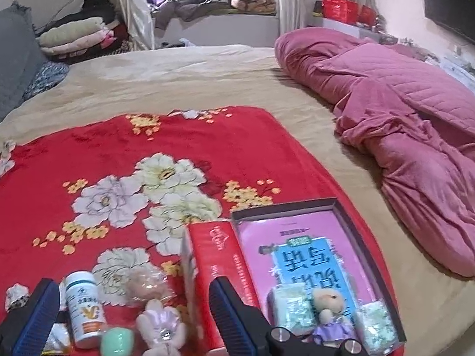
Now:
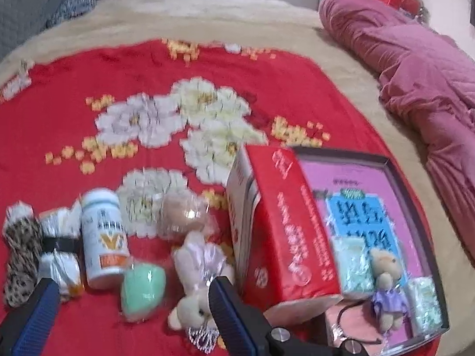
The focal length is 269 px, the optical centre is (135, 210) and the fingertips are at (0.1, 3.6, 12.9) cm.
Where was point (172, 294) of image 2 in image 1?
[138, 348]
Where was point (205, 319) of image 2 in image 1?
out of view
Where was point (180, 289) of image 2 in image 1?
[144, 344]
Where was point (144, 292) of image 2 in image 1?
[116, 348]
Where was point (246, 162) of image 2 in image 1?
[187, 242]
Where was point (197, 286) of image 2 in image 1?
[156, 341]
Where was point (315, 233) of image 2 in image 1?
[244, 292]
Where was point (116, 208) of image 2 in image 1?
[92, 285]
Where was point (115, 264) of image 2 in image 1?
[94, 329]
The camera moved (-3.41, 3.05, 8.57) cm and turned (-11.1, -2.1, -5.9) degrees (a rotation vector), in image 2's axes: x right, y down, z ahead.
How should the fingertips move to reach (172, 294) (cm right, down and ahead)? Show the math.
Match in image 1: (138, 348)
Lens distortion: too large to triangulate
Depth by eye ≈ 26.6 cm
Right of the camera ≈ 3.8 cm
Down from the camera ≈ 8.6 cm
From the fingertips = (right, down, depth) - fingertips = (3.8, 8.6, 26.6) - (0.1, 3.6, 12.9) = (3.7, 5.0, 13.7) cm
If I closed now, would that point be between the fingertips? no
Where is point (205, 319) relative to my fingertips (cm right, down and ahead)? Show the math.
Match in image 1: out of view, so can't triangulate
Depth by eye ≈ 21.2 cm
Right of the camera ≈ 6.0 cm
Down from the camera ≈ 9.4 cm
From the fingertips = (right, down, depth) - fingertips = (6.0, 9.4, 21.2) - (0.1, 3.6, 12.9) = (5.9, 5.8, 8.3) cm
If I closed now, would that point be between the fingertips? no
